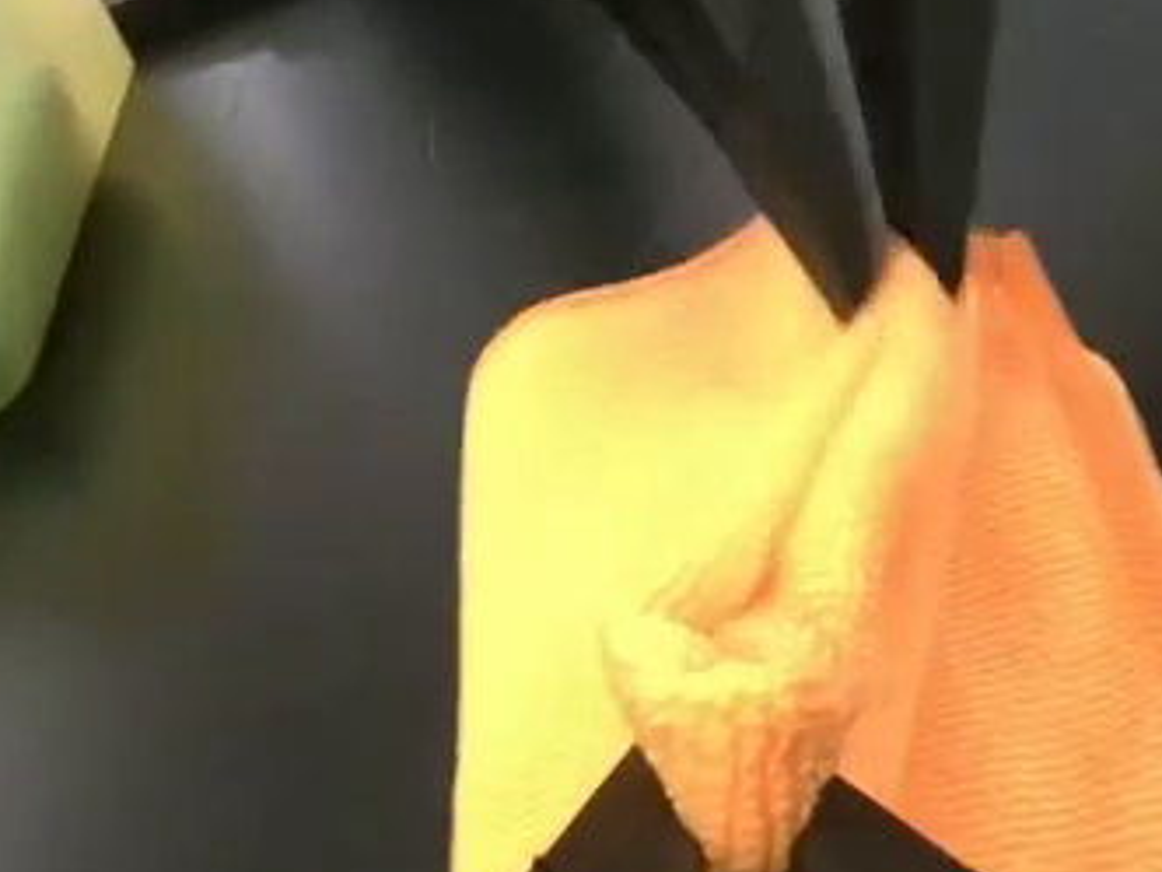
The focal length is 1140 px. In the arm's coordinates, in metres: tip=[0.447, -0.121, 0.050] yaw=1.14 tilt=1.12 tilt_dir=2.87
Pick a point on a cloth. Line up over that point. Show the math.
Cloth: pixel (831, 544)
Where the gripper would land: (716, 783)
Error right in the image ≈ 0.015 m
Error up in the image ≈ 0.019 m
Image right, in the arm's axes = (cos(yaw), sin(yaw)) = (cos(1.14), sin(1.14)) = (0.418, 0.909)
Image up, in the arm's axes = (-sin(yaw), cos(yaw)) = (-0.909, 0.418)
Move = error right · image right + error up · image up = 0.015 · (0.418, 0.909) + 0.019 · (-0.909, 0.418) = (-0.011, 0.022) m
Target = tip + move = (0.447, -0.121) + (-0.011, 0.022) = (0.436, -0.099) m
Distance to move = √((-0.011)² + 0.022²) = 0.025 m
Lined up to begin with (within 0.02 m)? 0.025 ≥ 0.02, so no
